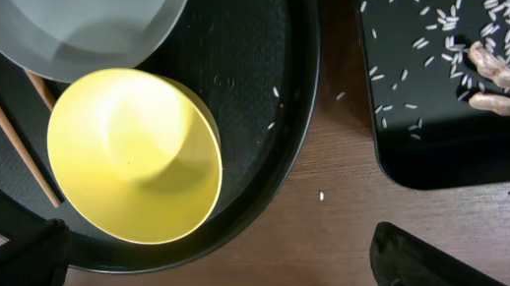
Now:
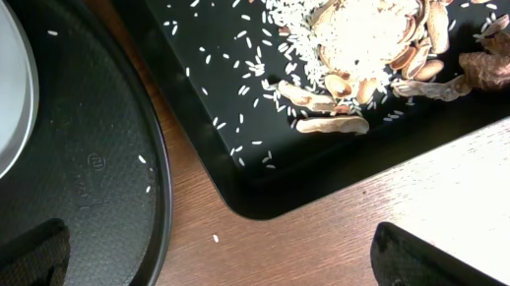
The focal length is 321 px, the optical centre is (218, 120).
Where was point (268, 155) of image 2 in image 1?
[418, 123]
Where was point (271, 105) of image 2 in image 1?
[445, 68]
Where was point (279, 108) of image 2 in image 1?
[453, 74]
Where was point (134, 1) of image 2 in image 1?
out of view
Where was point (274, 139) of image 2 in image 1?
[432, 107]
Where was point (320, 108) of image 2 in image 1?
[507, 85]
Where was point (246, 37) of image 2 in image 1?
out of view
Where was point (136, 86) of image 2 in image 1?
[304, 8]
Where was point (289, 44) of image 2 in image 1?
[501, 1]
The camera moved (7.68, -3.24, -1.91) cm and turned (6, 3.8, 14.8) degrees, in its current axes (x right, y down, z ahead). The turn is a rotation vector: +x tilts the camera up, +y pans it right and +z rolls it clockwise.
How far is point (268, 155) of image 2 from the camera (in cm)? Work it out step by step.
Same point in image 1: (418, 123)
Lens distortion: small
Corrected for the turn = (418, 123) rotated by (-6, -3.8, -14.8) degrees = (388, 109)
Shift in x = 388 - 268 = 120 px
Pixels from centre = 388 - 218 = 170 px
Depth = (focal length * move right - pixels from centre * move ahead) / shift = (321 * 7.68 - 170 * (-1.91)) / 120 = (2465.28 - (-324.7)) / 120 = 2789.98 / 120 = 23.2 cm
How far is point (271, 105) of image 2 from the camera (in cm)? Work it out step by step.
Same point in image 1: (445, 68)
Lens distortion: small
Corrected for the turn = (445, 68) rotated by (-6, -3.8, -14.8) degrees = (396, 53)
Shift in x = 396 - 271 = 125 px
Pixels from centre = 396 - 218 = 178 px
Depth = (focal length * move right - pixels from centre * move ahead) / shift = (321 * 7.68 - 178 * (-1.91)) / 125 = (2465.28 - (-339.98)) / 125 = 2805.26 / 125 = 22.4 cm
